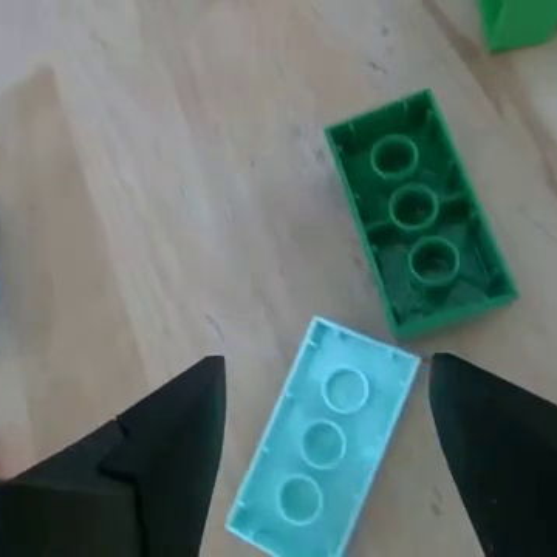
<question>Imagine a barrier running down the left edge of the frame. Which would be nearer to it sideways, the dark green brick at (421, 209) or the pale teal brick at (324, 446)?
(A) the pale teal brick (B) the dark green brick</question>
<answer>A</answer>
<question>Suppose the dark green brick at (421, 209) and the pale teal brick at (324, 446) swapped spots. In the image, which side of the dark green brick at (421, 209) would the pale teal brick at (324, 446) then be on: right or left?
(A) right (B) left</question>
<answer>A</answer>
